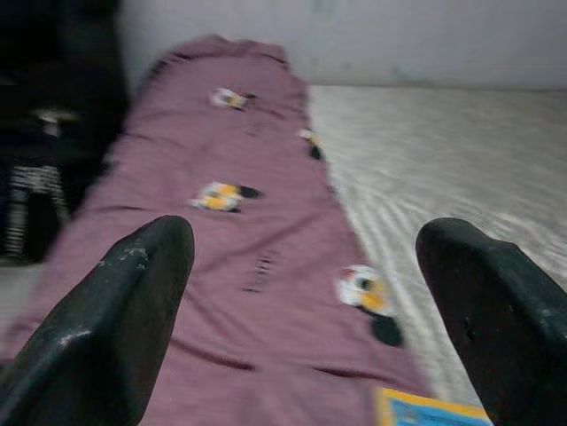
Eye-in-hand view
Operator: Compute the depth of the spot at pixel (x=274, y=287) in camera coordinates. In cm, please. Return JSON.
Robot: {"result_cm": 50.6}
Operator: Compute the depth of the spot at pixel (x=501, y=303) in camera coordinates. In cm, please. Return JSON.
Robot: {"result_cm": 6.5}
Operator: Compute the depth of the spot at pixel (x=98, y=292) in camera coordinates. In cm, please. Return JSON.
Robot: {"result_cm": 6.2}
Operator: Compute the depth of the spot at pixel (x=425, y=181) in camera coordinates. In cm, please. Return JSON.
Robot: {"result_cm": 80.0}
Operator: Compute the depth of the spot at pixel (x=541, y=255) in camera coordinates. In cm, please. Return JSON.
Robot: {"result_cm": 62.0}
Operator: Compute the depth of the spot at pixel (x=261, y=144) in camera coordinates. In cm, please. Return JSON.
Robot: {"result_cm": 84.8}
